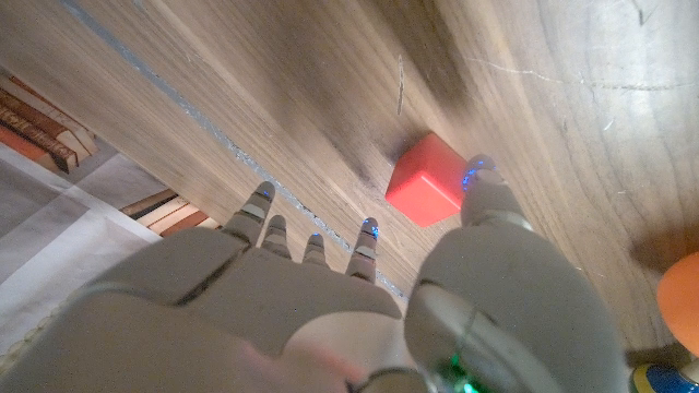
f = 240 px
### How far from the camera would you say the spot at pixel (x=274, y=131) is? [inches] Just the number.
9.2

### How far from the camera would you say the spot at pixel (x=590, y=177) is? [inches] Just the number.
6.2

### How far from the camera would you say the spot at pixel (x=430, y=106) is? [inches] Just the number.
6.4

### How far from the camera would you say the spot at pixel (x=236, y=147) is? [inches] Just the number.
10.8

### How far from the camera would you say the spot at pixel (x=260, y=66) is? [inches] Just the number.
7.3

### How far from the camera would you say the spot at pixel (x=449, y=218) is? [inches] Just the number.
9.2

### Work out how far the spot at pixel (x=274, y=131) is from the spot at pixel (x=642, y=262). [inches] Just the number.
12.7

